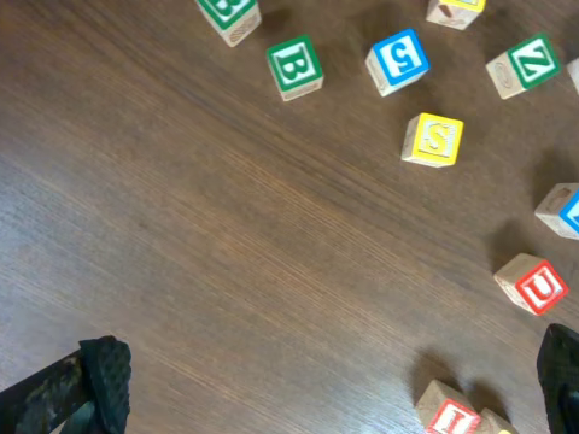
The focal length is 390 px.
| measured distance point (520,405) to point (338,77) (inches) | 11.7 |
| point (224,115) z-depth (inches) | 11.6 |
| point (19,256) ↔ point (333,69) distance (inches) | 10.7 |
